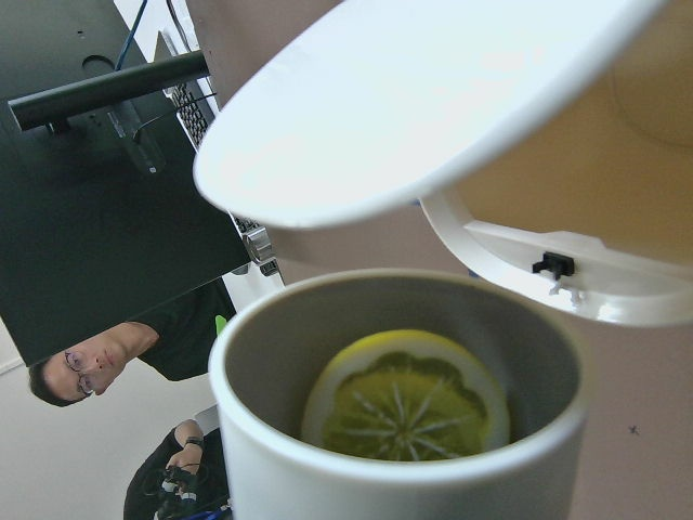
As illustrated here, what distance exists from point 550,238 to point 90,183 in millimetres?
652

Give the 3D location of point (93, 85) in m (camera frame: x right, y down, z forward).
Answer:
(-0.323, -0.220, 0.635)

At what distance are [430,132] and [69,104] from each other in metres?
0.663

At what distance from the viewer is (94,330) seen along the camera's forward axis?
639 mm

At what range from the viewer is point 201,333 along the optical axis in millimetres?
1607

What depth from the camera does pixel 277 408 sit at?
142 millimetres

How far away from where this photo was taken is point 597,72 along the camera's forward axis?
81 millimetres

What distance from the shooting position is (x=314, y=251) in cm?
64.6

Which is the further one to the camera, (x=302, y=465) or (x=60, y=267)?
(x=60, y=267)

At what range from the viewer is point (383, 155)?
0.332ft

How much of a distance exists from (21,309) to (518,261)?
62.1cm

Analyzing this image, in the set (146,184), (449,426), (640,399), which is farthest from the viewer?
(146,184)

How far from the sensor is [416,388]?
0.466 feet

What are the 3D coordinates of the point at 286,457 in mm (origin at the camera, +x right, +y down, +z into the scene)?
(-12, 39, 97)

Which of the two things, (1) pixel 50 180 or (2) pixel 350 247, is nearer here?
(2) pixel 350 247

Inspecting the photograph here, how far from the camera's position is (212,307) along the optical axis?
1594 millimetres

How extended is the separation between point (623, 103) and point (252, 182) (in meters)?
0.235

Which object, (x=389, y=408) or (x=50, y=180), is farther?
(x=50, y=180)

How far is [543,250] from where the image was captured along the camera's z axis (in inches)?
7.36

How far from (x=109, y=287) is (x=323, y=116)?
621mm

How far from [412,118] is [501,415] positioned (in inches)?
3.36

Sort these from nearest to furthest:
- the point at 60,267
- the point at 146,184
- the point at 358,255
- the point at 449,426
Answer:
the point at 449,426 → the point at 358,255 → the point at 60,267 → the point at 146,184

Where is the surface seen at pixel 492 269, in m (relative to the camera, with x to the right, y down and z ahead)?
(0.059, 0.004, 0.204)
